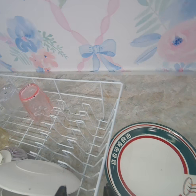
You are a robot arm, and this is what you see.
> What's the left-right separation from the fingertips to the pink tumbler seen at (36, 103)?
Left: 13.8 cm
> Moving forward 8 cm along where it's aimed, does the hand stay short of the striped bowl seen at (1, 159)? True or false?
True
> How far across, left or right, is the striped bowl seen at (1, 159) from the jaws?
Left: 20.5 cm
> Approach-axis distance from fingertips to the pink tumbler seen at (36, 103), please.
Approx. 31.1 cm
